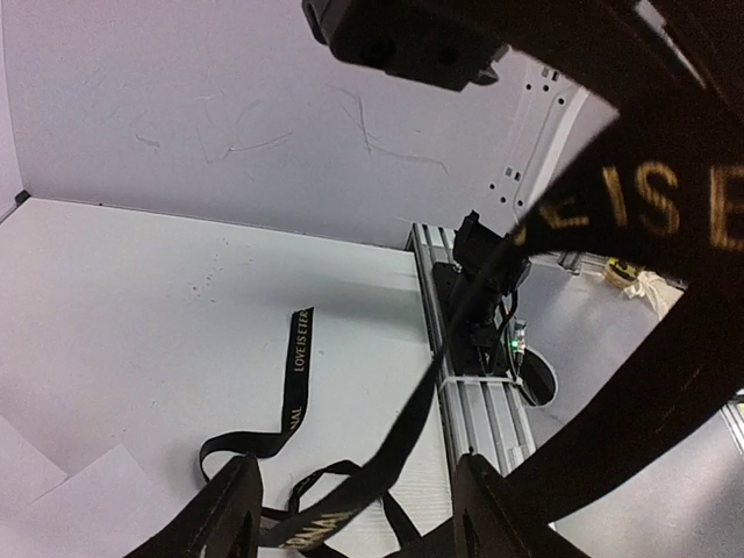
Input: Move the end effector until it points at the paper seen at x=107, y=510 — how far in each direction, sideways and vertical?
Output: 182 mm to the left, 156 mm down
Input: What's the approach-axis offset to the paper seen at x=107, y=510 from the fingertips?
Output: About 50 mm
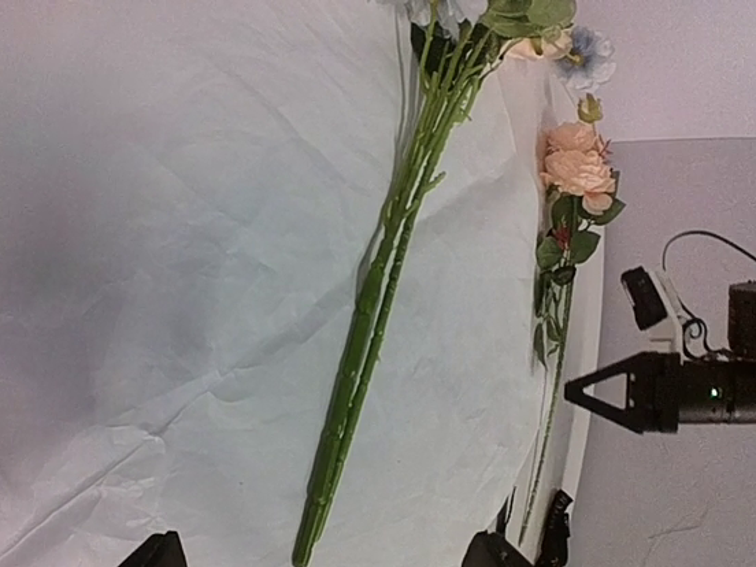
Input: Move the end effector until it points at the sheet seen at x=145, y=184 — how far in each direction, sideways and vertical?
Output: 58 mm to the left, 68 mm up
Input: What's the approach-axis offset to the sheet seen at x=145, y=184 from the fingertips?
Output: About 76 mm
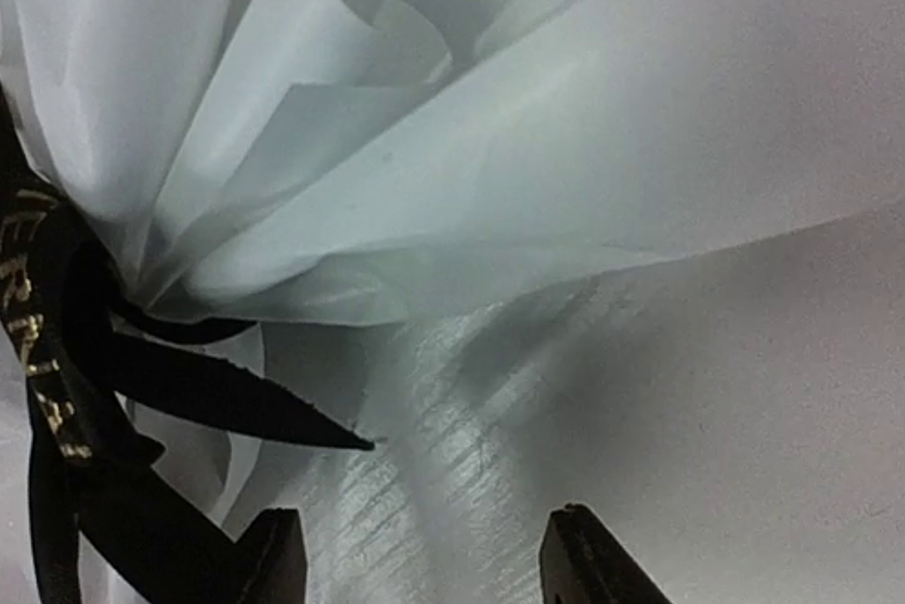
Input: Move the end effector until it points at the black ribbon seen at x=10, y=234 — how far in each direction, sideways and vertical?
Output: 67 mm to the left, 48 mm up
Input: What's the approach-axis offset to the black ribbon seen at x=10, y=234 from the fingertips?
Output: About 14 mm
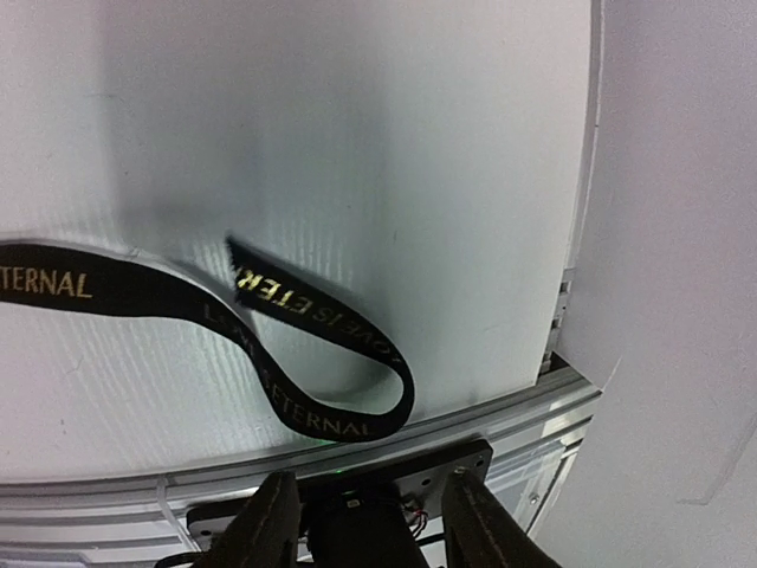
Input: Move the end effector until it points at the black ribbon seen at x=49, y=277 — how far in each direction, sideways and vertical?
Output: 135 mm to the left, 31 mm up
Input: What's the approach-axis offset to the black ribbon seen at x=49, y=277 from the fingertips?
Output: About 59 mm
